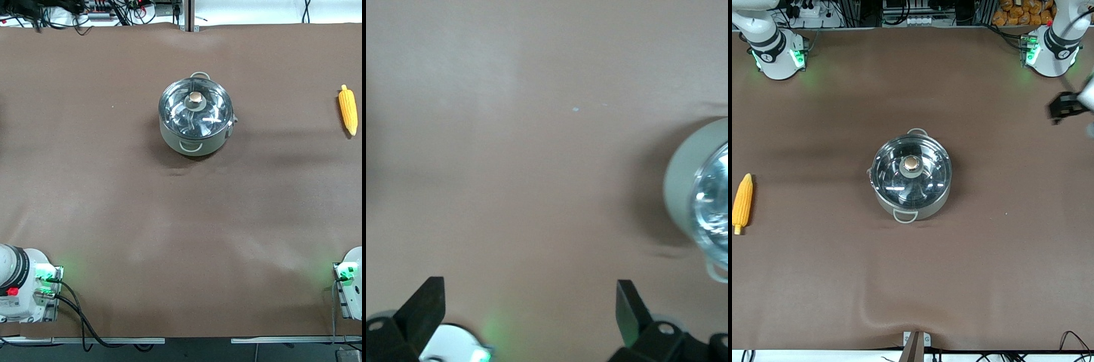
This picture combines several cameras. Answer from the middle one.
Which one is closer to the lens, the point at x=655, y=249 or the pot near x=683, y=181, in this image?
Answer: The pot near x=683, y=181.
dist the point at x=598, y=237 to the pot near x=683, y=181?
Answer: 21.9 cm.
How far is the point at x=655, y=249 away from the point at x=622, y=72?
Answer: 36.6 cm.
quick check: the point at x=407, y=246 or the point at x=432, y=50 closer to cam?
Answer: The point at x=432, y=50.
